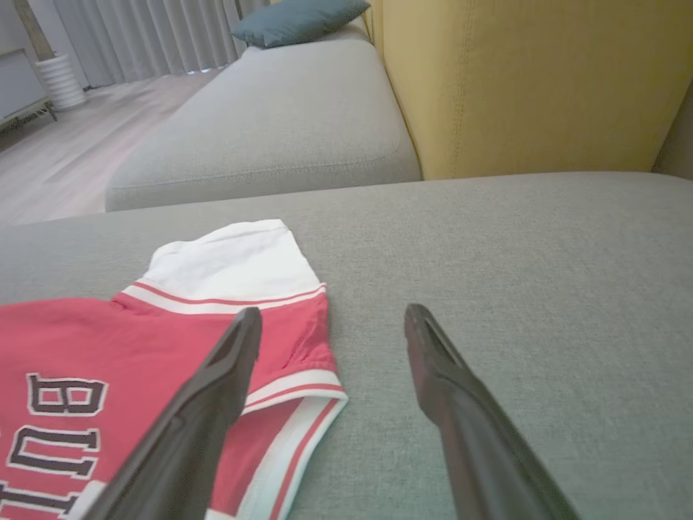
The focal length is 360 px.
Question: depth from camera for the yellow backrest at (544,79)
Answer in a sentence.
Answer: The yellow backrest at (544,79) appears at a camera distance of 43.8 cm.

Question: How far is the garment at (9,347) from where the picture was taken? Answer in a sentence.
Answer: The garment at (9,347) appears at a camera distance of 22.6 cm.

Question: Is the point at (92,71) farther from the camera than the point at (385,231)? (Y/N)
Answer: Y

